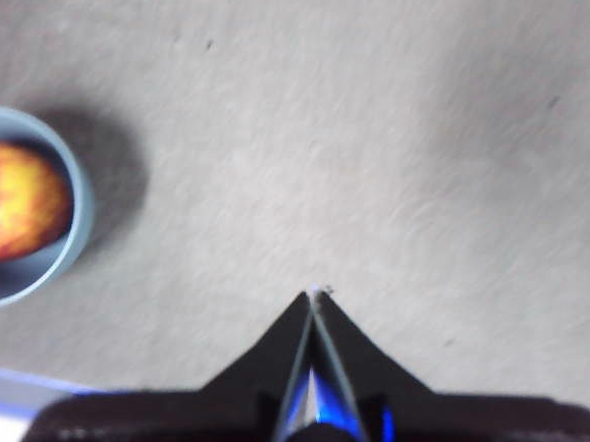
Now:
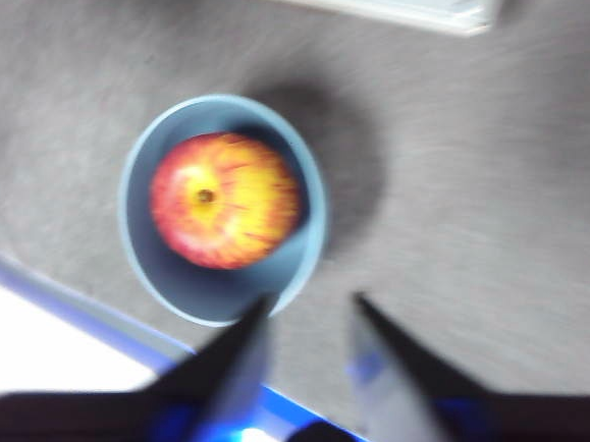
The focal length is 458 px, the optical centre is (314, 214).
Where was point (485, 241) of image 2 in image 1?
[226, 217]
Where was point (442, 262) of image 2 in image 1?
[197, 238]
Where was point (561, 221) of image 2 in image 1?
[275, 196]
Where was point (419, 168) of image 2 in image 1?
[172, 168]
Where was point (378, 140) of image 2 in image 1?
[138, 148]
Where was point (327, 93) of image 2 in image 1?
[91, 113]
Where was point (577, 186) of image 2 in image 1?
[281, 171]
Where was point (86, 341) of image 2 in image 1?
out of view
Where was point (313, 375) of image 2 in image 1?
[93, 359]
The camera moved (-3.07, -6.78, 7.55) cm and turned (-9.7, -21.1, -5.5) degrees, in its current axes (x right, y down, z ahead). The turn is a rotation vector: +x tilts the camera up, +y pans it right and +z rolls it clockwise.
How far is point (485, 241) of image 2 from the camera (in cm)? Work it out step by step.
Match in image 1: (226, 217)
Lens distortion: small
Without the rotation = (226, 217) rotated by (9.7, 21.1, 5.5) degrees = (401, 138)
Shift in y = 138 − 241 = -103 px
Pixels from centre = 138 − 214 = -76 px
Depth = (focal length × move down − pixels from centre × move ahead) ÷ shift = (458 × (-6.78) − (-76) × 7.55) ÷ (-103) = (-3105.24 − (-573.8)) ÷ (-103) = -2531.44 ÷ (-103) = 24.6 cm
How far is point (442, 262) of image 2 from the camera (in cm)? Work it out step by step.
Match in image 1: (197, 238)
Lens distortion: small
Without the rotation = (197, 238) rotated by (9.7, 21.1, 5.5) degrees = (370, 157)
Shift in y = 157 − 262 = -105 px
Pixels from centre = 157 − 214 = -57 px
Depth = (focal length × move down − pixels from centre × move ahead) ÷ shift = (458 × (-6.78) − (-57) × 7.55) ÷ (-105) = (-3105.24 − (-430.35)) ÷ (-105) = -2674.89 ÷ (-105) = 25.5 cm
